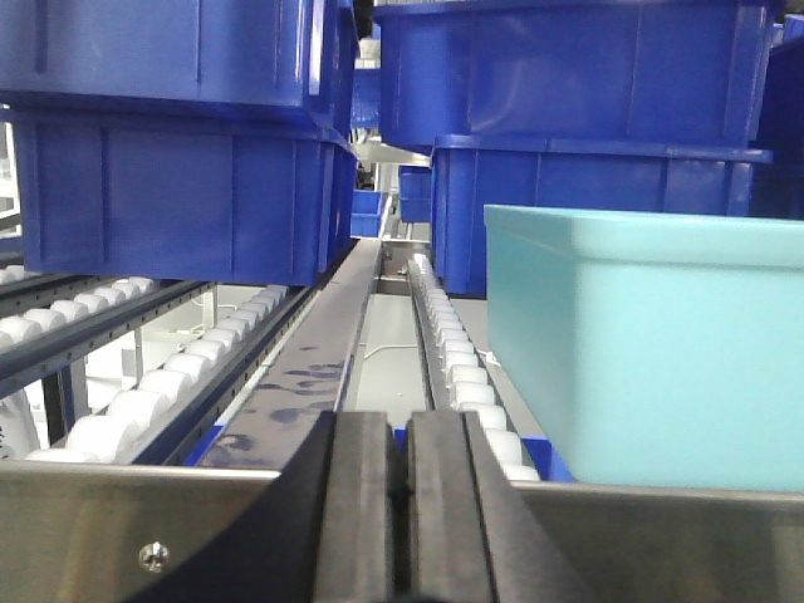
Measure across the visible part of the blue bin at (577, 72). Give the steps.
Real size: about 40.5 cm
Edges: (382, 77), (764, 69)
Apparent size = sqrt((764 - 382)^2 + (77 - 69)^2) = 382 px
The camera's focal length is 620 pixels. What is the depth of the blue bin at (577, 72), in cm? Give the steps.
Distance = focal length * real size / apparent size = 620 * 40.5 / 382 = 65.7 cm
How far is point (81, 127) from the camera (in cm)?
63.7
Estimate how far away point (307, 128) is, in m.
0.639
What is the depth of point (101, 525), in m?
0.203
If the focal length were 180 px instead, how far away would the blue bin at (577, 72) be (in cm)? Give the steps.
Distance = focal length * real size / apparent size = 180 * 40.5 / 382 = 19.1 cm
